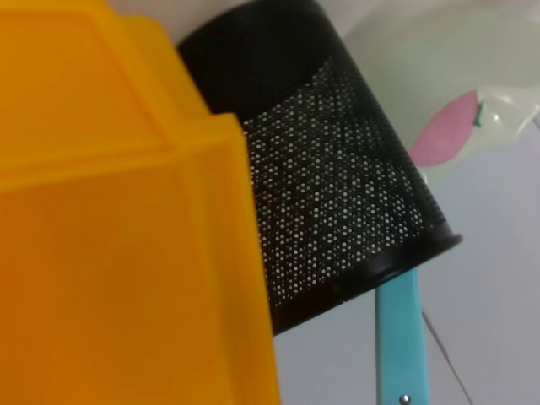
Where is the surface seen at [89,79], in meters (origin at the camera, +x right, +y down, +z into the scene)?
(-0.036, -0.024, 0.099)

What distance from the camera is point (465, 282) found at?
0.523m

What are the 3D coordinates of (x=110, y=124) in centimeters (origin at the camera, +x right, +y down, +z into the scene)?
(-3.1, -1.5, 9.7)

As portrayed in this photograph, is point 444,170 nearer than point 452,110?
No

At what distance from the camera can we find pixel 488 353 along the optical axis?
1.640 feet

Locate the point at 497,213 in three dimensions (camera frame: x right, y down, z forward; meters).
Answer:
(0.257, 0.011, 0.598)

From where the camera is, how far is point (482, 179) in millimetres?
612

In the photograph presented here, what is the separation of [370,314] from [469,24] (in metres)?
0.265

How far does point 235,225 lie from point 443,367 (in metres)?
0.416

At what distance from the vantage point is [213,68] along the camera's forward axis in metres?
0.174

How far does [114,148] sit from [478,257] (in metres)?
0.521

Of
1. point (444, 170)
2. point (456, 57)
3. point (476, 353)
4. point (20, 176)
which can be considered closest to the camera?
point (20, 176)

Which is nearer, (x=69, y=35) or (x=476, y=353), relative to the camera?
(x=69, y=35)

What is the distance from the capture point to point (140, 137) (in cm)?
9.8

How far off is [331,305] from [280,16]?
3.95 inches

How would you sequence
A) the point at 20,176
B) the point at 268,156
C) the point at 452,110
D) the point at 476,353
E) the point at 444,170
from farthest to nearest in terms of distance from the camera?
the point at 476,353, the point at 444,170, the point at 452,110, the point at 268,156, the point at 20,176

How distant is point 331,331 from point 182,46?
0.965ft

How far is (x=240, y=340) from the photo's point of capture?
111mm

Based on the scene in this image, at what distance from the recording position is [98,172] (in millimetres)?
93

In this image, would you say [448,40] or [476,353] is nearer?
[448,40]

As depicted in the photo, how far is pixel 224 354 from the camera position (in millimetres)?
110

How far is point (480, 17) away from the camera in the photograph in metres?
0.257

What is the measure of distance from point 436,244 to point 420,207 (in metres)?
0.013
